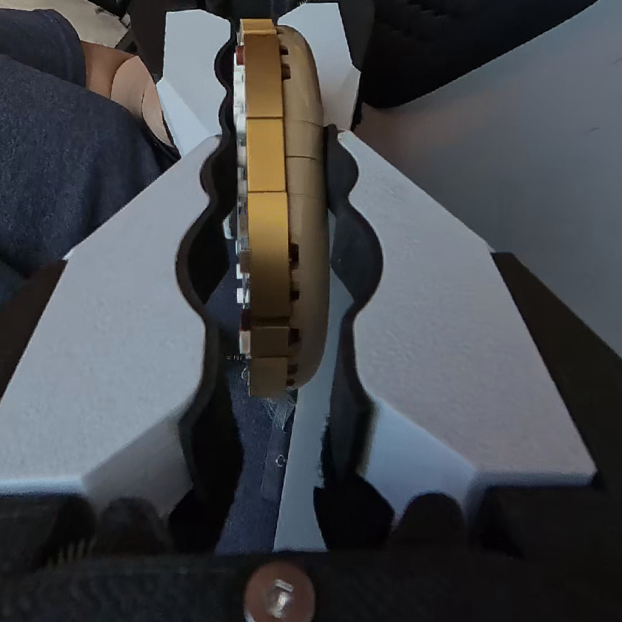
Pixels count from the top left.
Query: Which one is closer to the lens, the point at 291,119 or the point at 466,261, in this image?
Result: point at 466,261
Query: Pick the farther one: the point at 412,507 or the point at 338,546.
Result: point at 338,546
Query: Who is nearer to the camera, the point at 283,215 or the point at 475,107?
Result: point at 283,215
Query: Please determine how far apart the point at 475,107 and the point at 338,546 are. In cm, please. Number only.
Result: 19.3
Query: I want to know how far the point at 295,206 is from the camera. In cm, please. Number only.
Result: 12.3
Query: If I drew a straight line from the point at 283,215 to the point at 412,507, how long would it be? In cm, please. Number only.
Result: 6.8
